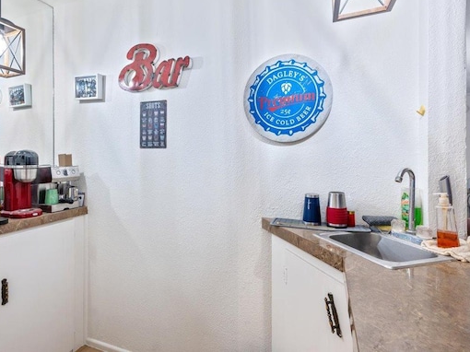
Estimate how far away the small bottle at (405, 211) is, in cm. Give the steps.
Edge pixels: (405, 188), (406, 229)
Real size ≈ 21.7 cm
Apparent size = √((406 - 405)² + (229 - 188)²) = 41 px
Focal length ≈ 290 px
Distance from the camera = focal length × real size / apparent size = 290 × 21.7 / 41 = 153.5 cm
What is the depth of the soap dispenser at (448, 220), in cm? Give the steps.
Edge pixels: (443, 192), (448, 248)
Real size ≈ 23.3 cm
Apparent size = √((448 - 443)² + (248 - 192)²) = 56 px
Distance from the camera = focal length × real size / apparent size = 290 × 23.3 / 56 = 120.7 cm
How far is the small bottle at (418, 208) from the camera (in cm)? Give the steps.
Edge pixels: (419, 189), (418, 225)
Real size ≈ 18.8 cm
Apparent size = √((419 - 418)² + (225 - 189)²) = 36 px
Distance from the camera = focal length × real size / apparent size = 290 × 18.8 / 36 = 151.4 cm
